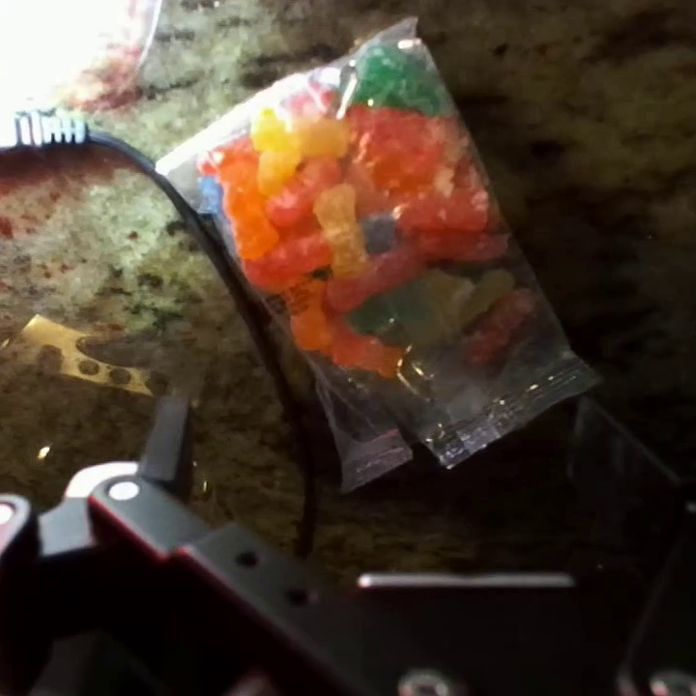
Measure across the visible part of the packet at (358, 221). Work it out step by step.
Real size ≈ 13.7 cm
Opposite edges: (279, 82), (487, 445)
Size in the image = √((487 − 279)² + (445 − 82)²) = 418 px
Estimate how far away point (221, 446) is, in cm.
28.0
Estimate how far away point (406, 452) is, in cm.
24.9
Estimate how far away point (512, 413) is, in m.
0.24
